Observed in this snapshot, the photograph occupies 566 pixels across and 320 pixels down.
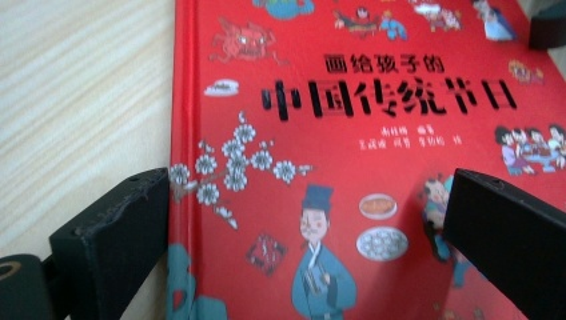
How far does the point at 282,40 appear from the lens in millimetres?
113

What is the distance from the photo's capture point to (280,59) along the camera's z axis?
4.27 inches

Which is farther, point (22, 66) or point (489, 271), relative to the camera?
point (22, 66)

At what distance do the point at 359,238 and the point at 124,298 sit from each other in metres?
0.062

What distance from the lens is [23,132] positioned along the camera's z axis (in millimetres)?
105

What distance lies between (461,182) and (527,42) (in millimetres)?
111

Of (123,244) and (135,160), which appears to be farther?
(135,160)

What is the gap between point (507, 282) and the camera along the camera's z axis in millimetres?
65

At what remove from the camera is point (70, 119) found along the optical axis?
0.357ft

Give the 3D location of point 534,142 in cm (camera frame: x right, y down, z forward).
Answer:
(9.4, -0.7, 10.7)

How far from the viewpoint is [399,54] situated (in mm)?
118

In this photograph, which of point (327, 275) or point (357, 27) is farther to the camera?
point (357, 27)

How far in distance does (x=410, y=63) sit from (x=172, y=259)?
0.366 ft

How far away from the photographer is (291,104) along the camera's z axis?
0.101m

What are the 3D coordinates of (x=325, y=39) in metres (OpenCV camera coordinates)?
(0.017, -0.049, 0.116)

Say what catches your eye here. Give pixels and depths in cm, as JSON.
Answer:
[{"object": "cover", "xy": [373, 152], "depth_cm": 9.7}]

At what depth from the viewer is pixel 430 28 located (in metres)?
0.129

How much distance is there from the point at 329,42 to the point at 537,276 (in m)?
0.097
